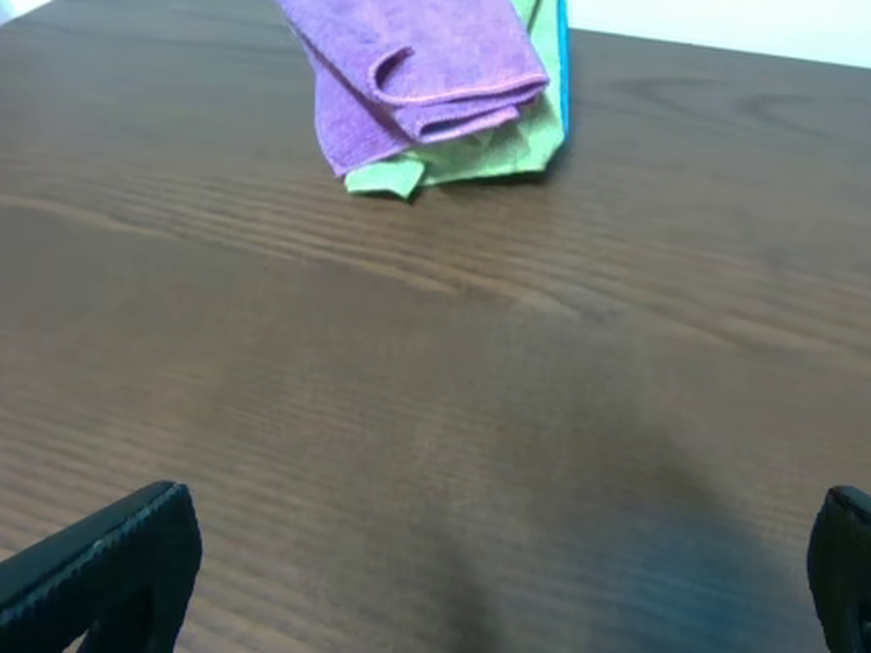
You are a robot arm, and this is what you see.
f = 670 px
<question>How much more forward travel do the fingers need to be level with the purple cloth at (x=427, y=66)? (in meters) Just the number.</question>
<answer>0.281</answer>
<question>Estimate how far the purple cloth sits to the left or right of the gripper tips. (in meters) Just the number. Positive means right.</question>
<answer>-0.037</answer>
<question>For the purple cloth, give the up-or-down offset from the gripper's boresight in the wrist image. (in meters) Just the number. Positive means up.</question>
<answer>0.021</answer>
